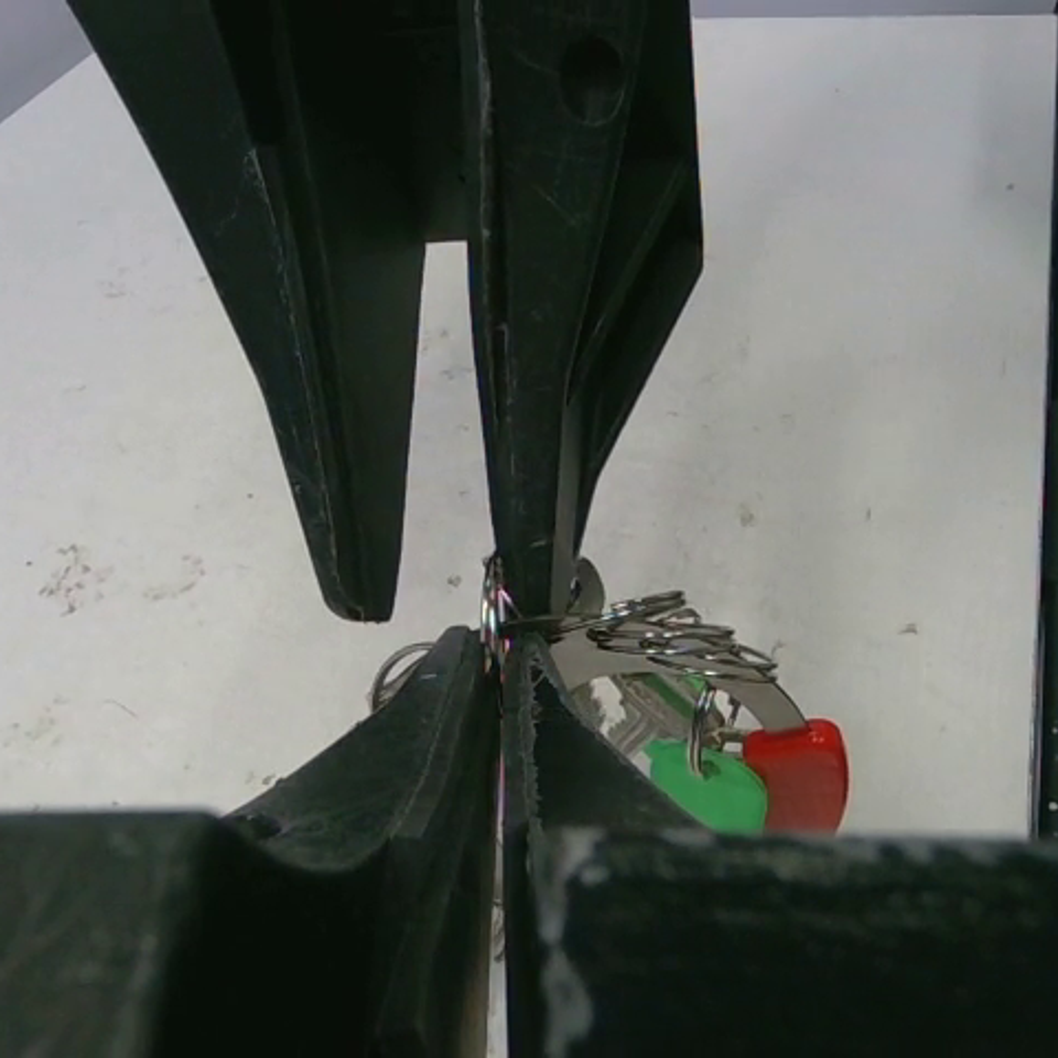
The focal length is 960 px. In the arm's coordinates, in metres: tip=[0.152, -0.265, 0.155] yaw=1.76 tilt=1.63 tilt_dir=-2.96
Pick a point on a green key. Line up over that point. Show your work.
Green key: pixel (719, 794)
Going straight down, the gripper lands at: (586, 965)
Offset right in the picture ≈ 0.034 m
Offset up in the picture ≈ -0.009 m, after correcting for the viewing angle (in raw pixels, the point is above the landing spot)
Picture right, in the arm's axes = (cos(yaw), sin(yaw)) = (cos(1.76), sin(1.76)) = (-0.188, 0.982)
Picture up, in the arm's axes = (-sin(yaw), cos(yaw)) = (-0.982, -0.188)
Move = offset right · picture right + offset up · picture up = 0.034 · (-0.188, 0.982) + (-0.009) · (-0.982, -0.188) = (0.002, 0.035) m
Target = tip + move = (0.152, -0.265) + (0.002, 0.035) = (0.154, -0.230) m
Length of the move = √(0.002² + 0.035²) = 0.035 m
Lined up to begin with (within 0.02 m)? 0.035 ≥ 0.02, so no
